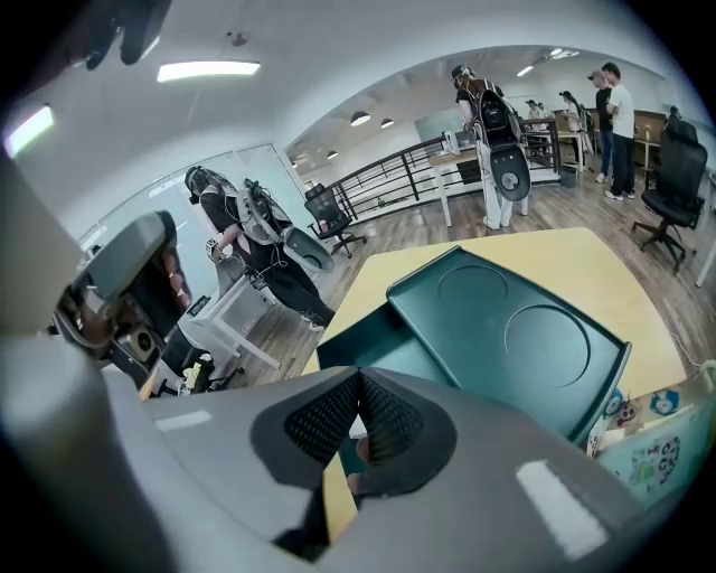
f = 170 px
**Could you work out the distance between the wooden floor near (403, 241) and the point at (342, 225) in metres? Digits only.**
0.83

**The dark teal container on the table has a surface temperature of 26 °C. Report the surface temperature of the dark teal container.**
The surface temperature of the dark teal container is 26 °C.

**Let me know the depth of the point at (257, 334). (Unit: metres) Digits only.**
1.95

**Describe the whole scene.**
A gripper is held over a pale yellow table with a dark teal container and a matching tray-like piece resting on it at an angle. Around it is a bright room with a wooden floor, desks and black office chairs. Several people are standing in the room, and some of them wear large backpack-like gear.

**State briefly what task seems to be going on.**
Opening or closing a container

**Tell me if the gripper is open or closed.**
Closed or nearly closed

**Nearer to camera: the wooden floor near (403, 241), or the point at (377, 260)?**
point at (377, 260)

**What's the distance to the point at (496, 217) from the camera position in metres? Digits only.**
1.31

